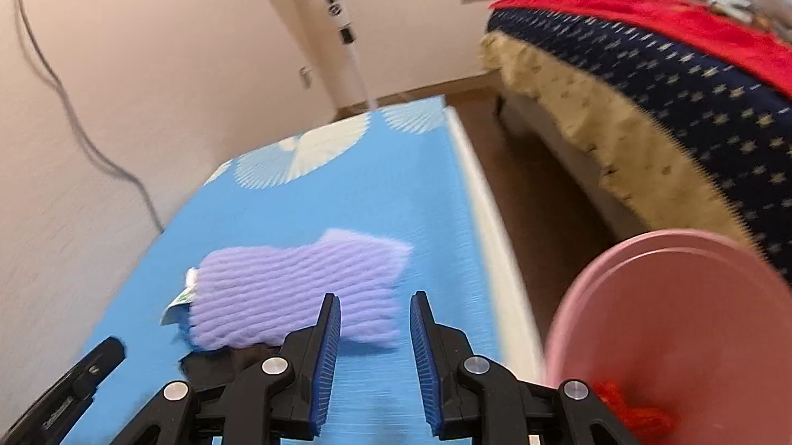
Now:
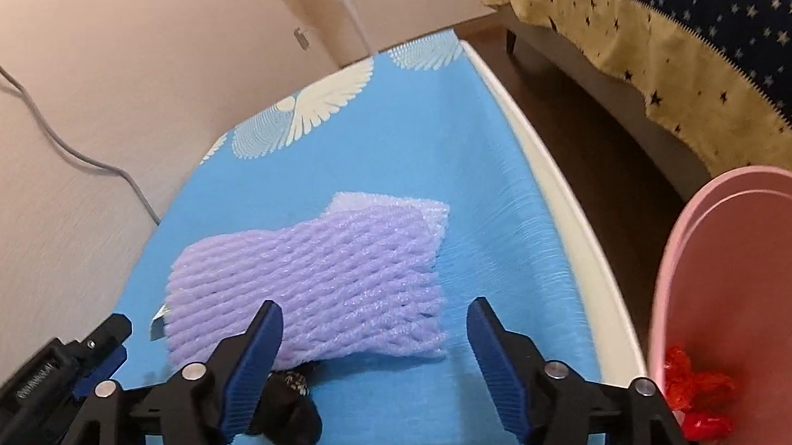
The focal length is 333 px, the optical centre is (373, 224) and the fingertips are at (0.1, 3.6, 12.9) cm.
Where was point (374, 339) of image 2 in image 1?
[347, 329]
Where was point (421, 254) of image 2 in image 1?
[387, 276]
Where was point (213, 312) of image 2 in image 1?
[232, 300]
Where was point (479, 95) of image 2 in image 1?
[448, 161]
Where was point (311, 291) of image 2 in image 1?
[307, 293]
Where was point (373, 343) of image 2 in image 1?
[346, 331]
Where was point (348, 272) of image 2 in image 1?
[334, 283]
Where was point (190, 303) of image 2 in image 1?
[214, 292]
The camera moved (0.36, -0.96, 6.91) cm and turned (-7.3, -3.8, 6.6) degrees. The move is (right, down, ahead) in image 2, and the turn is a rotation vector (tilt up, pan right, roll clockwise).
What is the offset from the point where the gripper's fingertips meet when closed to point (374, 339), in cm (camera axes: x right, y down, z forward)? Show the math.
Same point in image 1: (347, 329)
Lens distortion: small
Corrected for the turn = (347, 329) rotated by (7.3, 3.8, -6.6) degrees = (379, 285)
Disparity in y = 285 - 339 = -54 px
Pixels from centre = 285 - 224 = 61 px
Depth = (focal length * move down - pixels from centre * move ahead) / disparity = (333 * (-0.96) - 61 * 6.91) / (-54) = (-319.68 - 421.51) / (-54) = -741.19 / (-54) = 13.7 cm
Right of the camera ~ 0.0 cm
Down from the camera ~ 4.9 cm
Offset = (right, down, depth) - fingertips = (0.0, 4.9, 13.7) - (0.1, 3.6, 12.9) = (-0.1, 1.3, 0.8) cm
Between the fingers? maybe
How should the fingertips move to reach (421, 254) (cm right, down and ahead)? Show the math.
Same point in image 1: (387, 276)
Lens distortion: small
Corrected for the turn = (387, 276) rotated by (7.3, 3.8, -6.6) degrees = (412, 230)
Disparity in y = 230 - 254 = -24 px
Pixels from centre = 230 - 224 = 6 px
Depth = (focal length * move down - pixels from centre * move ahead) / disparity = (333 * (-0.96) - 6 * 6.91) / (-24) = (-319.68 - 41.46) / (-24) = -361.14 / (-24) = 15.0 cm
Right of the camera = (x - centre x) * depth / focal length = (421 - 373) * 15.0 / 333 = 2.2 cm
Down from the camera = (y - centre y) * depth / focal length = (254 - 224) * 15.0 / 333 = 1.4 cm
Offset = (right, down, depth) - fingertips = (2.2, 1.4, 15.0) - (0.1, 3.6, 12.9) = (2.1, -2.2, 2.1) cm
Between the fingers? no
